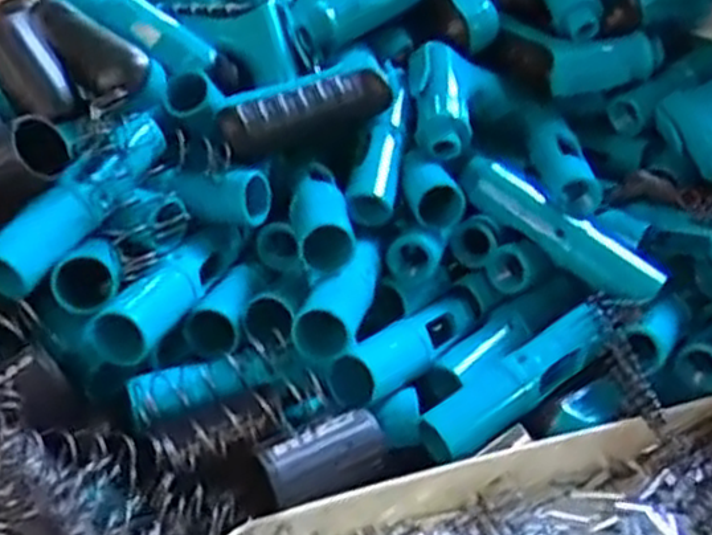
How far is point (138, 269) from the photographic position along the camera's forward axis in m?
0.468

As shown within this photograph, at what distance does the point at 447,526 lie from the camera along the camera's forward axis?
1.503 feet

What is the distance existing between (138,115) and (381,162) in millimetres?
146

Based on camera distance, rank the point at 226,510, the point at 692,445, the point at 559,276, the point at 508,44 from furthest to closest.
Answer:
1. the point at 508,44
2. the point at 559,276
3. the point at 692,445
4. the point at 226,510

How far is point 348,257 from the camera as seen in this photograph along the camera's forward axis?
494 mm

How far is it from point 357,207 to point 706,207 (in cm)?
21.0

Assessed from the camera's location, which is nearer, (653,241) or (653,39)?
(653,241)

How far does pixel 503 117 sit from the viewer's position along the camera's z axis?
0.637m

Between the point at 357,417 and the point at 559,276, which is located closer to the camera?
the point at 357,417

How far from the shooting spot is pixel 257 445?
0.435 meters

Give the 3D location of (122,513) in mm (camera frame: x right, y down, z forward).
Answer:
(-97, 102, 400)

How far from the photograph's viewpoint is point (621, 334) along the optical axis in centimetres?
49.9

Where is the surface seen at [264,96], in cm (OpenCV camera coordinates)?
(-5.3, -9.9, 54.1)

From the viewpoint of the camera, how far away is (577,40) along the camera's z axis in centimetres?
64.0

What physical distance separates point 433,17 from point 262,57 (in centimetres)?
12.5

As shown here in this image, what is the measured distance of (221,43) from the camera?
59.7cm

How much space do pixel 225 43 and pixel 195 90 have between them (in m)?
0.068

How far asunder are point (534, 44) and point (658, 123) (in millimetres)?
98

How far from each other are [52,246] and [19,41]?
12.9 centimetres

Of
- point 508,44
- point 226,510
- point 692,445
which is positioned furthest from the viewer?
point 508,44

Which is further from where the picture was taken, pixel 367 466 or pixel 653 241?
pixel 653 241

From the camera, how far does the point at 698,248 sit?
56.7 centimetres

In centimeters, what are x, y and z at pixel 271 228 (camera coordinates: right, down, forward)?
(-4.9, -2.3, 54.9)
